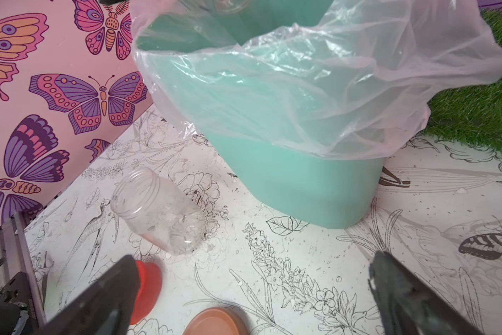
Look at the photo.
lateral correction for the red lid at pixel (150, 271) = Left.
finger alignment to the brown lid at pixel (216, 330) = Left 4 cm, down 22 cm.
the jar at pixel (154, 207) horizontal offset from tool tip = Left 12 cm.
